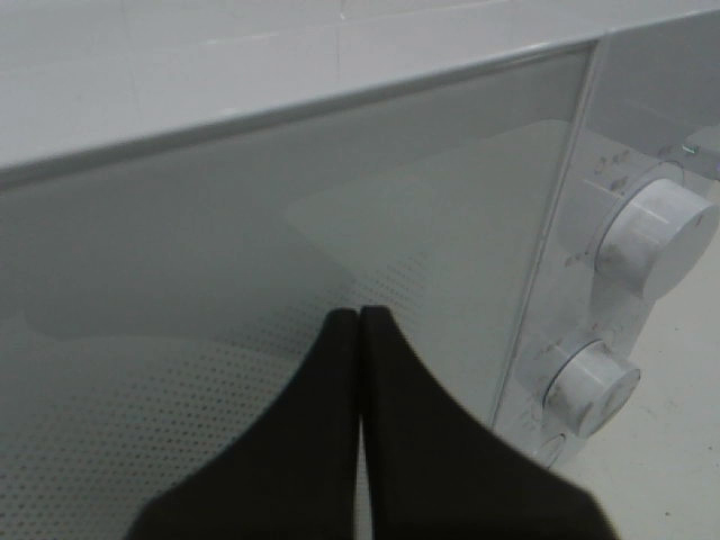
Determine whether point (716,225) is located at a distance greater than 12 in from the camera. No
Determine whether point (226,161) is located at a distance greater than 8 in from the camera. No
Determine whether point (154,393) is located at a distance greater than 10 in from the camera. No
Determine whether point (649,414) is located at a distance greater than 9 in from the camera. Yes
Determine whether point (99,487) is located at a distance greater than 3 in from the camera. Yes
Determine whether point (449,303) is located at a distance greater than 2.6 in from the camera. Yes
